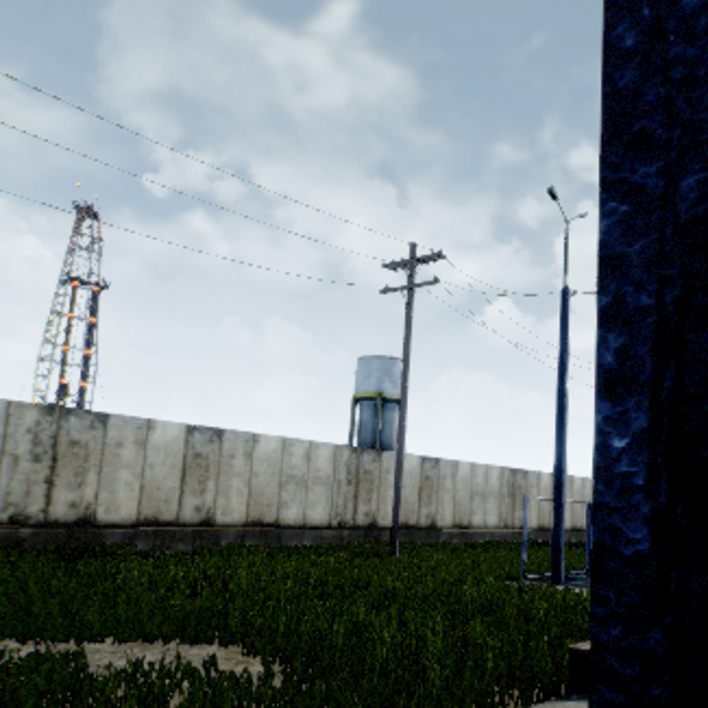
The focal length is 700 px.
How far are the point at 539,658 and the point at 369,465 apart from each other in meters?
17.5

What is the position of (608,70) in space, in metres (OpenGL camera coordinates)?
(0.47, 0.51, -1.27)

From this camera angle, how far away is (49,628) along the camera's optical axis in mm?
9316

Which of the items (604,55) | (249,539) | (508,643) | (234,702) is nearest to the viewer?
(604,55)

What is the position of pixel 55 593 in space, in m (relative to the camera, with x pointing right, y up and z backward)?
(-4.87, -3.97, -11.54)

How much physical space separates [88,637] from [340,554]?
9.79 meters

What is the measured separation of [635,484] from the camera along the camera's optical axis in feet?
3.56

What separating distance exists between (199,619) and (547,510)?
2853cm

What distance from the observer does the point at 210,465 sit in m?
20.9

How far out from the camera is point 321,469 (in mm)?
24109

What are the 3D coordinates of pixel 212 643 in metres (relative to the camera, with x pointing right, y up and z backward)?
(-1.89, -3.96, -9.40)

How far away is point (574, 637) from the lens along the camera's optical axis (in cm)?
1054

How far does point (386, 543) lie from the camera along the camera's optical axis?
79.5 feet

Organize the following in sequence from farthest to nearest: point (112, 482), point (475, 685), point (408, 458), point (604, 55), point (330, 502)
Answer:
point (408, 458)
point (330, 502)
point (112, 482)
point (475, 685)
point (604, 55)

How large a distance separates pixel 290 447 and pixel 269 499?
74.5 inches

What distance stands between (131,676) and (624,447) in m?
7.60

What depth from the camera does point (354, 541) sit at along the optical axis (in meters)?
24.9

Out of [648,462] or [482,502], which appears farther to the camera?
[482,502]

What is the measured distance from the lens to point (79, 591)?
11.9 meters

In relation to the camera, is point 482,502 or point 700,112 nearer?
point 700,112

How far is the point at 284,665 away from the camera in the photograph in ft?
28.2

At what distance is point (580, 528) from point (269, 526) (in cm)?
2216

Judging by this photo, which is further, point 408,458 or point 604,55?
point 408,458
